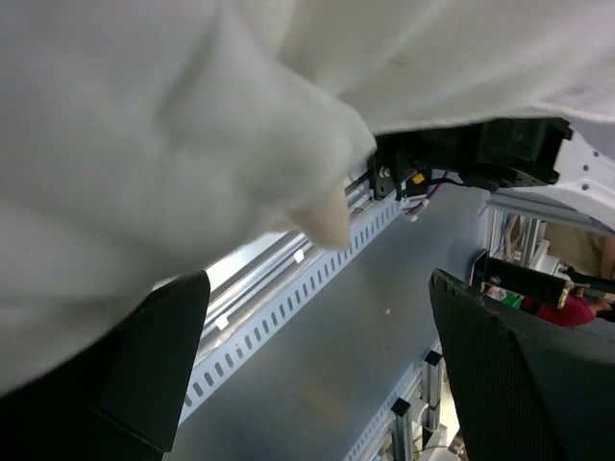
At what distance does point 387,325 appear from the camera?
1.819 ft

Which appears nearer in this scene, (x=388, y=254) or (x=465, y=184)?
(x=465, y=184)

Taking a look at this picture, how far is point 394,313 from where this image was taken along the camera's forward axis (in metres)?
0.562

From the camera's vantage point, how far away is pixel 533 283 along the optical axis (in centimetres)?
81.3

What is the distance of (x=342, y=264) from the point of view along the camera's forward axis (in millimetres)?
414

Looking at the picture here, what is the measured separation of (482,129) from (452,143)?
3.9cm

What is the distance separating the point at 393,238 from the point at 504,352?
1.367 ft

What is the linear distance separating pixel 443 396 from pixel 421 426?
0.103 meters

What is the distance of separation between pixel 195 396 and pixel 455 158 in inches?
13.55

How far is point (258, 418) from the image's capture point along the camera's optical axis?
0.378m

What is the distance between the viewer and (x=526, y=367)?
0.072m

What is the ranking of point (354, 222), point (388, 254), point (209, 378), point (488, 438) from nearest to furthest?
1. point (488, 438)
2. point (209, 378)
3. point (354, 222)
4. point (388, 254)

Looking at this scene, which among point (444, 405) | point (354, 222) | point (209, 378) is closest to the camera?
point (209, 378)

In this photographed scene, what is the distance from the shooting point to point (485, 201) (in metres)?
0.755

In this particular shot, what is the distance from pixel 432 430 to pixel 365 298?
577 millimetres

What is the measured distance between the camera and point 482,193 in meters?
0.724

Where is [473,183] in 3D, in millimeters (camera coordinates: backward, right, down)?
(-394, 169, -50)

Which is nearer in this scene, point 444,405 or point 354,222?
point 354,222

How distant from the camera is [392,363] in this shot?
61.5 cm

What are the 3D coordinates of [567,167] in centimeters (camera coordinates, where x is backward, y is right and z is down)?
(-36.3, 24.9, -6.2)

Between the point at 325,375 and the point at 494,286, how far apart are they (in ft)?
1.930

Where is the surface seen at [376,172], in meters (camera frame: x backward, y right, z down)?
(-0.401, 0.068, -0.063)

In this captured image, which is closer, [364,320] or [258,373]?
[258,373]
